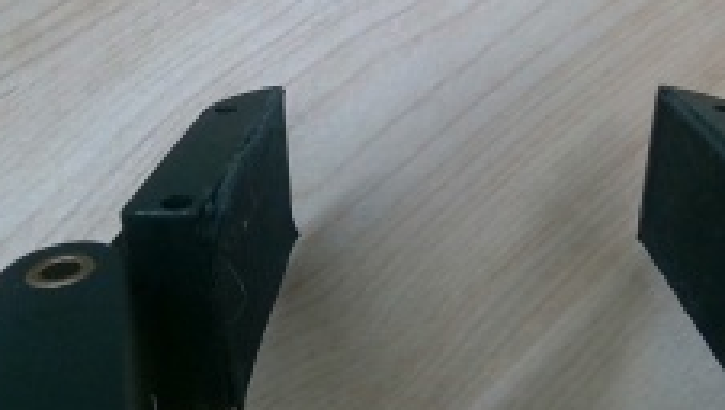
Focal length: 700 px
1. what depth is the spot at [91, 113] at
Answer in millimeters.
Roughly 125 millimeters from the viewpoint.
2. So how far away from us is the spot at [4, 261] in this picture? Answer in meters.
Around 0.12 meters.
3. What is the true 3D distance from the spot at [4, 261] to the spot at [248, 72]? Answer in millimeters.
Straight line: 50 millimeters.
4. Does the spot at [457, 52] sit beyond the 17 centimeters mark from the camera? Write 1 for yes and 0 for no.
0
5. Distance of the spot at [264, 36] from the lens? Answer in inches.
Around 5 inches.
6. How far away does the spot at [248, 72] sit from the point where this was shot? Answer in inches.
It's 5 inches away.
